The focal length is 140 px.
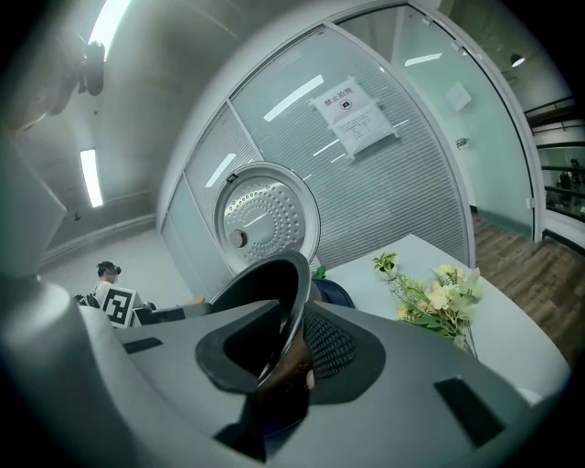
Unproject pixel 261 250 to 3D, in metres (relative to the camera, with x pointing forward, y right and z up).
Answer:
(0.308, -0.067, -0.041)

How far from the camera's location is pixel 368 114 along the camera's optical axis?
0.601m

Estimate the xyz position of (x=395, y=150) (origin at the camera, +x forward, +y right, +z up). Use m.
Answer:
(0.619, 0.601, 0.478)

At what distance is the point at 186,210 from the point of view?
5.531 feet

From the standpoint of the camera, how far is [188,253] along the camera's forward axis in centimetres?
205.6

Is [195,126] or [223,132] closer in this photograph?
[223,132]

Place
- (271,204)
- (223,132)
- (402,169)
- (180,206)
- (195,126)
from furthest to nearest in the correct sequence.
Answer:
(180,206) → (195,126) → (223,132) → (402,169) → (271,204)

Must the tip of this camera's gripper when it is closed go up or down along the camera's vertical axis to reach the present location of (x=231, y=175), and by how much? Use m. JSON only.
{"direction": "up", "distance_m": 0.180}

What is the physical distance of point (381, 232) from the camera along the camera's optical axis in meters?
0.797

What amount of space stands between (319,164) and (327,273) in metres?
0.673

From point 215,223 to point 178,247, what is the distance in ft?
9.024

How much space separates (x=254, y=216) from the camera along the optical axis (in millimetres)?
298

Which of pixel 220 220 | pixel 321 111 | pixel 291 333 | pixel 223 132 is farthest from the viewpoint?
pixel 223 132

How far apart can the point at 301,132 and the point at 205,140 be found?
1119mm

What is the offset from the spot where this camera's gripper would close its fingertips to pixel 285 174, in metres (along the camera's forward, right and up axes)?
(0.140, -0.004, 0.163)

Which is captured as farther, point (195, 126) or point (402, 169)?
point (195, 126)

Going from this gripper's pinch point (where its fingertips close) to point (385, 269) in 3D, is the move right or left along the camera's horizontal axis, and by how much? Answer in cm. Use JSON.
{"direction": "right", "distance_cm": 30.0}

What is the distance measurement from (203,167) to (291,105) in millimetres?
1126

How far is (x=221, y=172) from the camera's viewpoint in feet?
3.942

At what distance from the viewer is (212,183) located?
4.258 feet

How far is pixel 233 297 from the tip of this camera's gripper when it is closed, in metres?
0.138

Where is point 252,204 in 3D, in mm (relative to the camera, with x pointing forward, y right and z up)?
(294, -85, 63)

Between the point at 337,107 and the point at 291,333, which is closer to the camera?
the point at 291,333

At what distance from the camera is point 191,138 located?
1262 millimetres

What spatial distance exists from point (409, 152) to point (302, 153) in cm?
67.3

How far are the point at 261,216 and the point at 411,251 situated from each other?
1.845 feet

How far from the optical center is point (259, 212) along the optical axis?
292mm
